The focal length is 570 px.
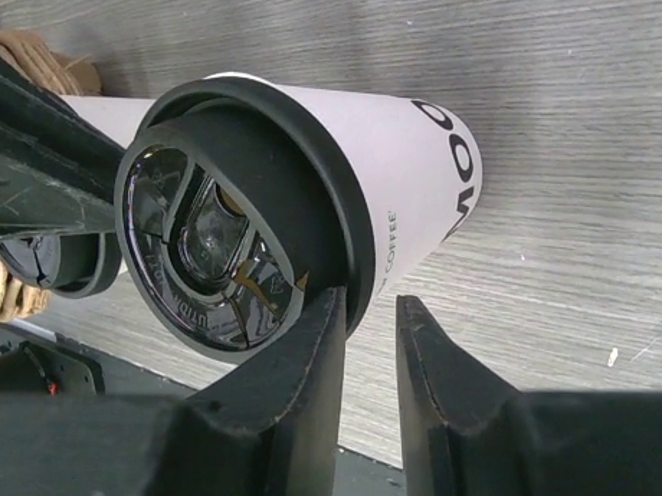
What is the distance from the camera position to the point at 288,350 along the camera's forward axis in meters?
0.100

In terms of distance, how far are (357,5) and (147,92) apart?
16.7 cm

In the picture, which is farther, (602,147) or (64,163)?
(602,147)

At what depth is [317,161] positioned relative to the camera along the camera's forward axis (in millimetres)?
142

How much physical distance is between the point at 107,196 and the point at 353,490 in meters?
0.248

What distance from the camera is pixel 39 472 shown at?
0.033m

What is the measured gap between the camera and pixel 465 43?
0.736 ft

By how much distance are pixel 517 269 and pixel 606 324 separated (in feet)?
0.138

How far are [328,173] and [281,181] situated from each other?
0.040ft

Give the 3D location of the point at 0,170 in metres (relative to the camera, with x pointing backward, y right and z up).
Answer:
(-0.158, -0.088, 0.021)

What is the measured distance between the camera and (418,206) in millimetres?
175

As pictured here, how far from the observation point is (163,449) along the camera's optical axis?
0.034 metres

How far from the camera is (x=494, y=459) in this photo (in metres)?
0.041

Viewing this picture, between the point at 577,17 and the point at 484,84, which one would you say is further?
the point at 484,84

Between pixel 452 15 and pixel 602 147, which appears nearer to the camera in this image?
pixel 602 147

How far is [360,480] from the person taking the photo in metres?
0.338

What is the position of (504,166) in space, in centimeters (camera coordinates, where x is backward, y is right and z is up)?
(-22.8, 7.2, 3.4)

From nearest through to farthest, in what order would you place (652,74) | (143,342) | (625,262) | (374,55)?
(652,74), (625,262), (374,55), (143,342)

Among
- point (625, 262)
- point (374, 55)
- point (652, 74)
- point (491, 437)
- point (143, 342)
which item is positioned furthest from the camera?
point (143, 342)

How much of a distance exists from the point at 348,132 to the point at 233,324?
0.063m

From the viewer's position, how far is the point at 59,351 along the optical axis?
0.530 m

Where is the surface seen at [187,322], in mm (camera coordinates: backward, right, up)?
(-176, -43, -23)

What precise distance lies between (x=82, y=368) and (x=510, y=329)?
0.399 m
